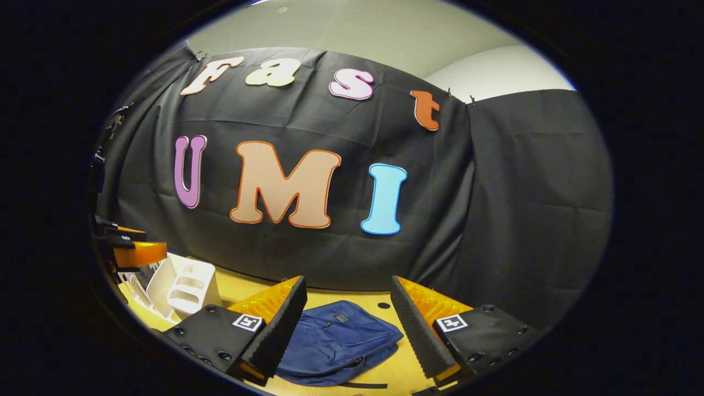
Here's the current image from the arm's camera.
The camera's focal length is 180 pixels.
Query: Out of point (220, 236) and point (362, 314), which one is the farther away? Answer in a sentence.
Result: I think point (220, 236).
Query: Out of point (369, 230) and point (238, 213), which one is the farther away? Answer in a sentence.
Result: I think point (369, 230).
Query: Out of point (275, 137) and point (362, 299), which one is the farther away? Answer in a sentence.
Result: I think point (362, 299).
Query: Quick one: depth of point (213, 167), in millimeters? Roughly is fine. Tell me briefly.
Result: Maybe 452 mm.
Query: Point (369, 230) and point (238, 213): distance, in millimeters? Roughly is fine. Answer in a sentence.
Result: My estimate is 470 mm.
